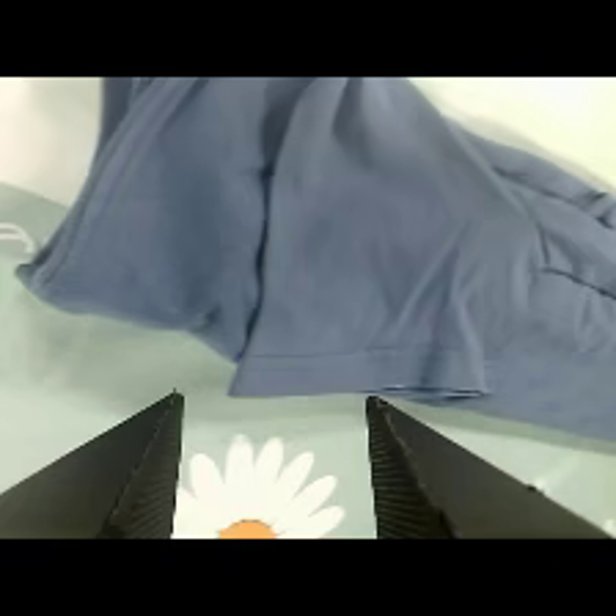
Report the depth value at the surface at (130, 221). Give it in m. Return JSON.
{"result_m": 0.282}
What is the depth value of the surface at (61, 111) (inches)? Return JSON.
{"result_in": 10.5}
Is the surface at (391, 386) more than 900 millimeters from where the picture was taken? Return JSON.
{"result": false}
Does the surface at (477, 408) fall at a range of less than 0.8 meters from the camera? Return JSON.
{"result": true}
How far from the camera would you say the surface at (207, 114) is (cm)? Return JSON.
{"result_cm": 29.5}
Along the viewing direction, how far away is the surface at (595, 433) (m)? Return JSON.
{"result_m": 0.454}
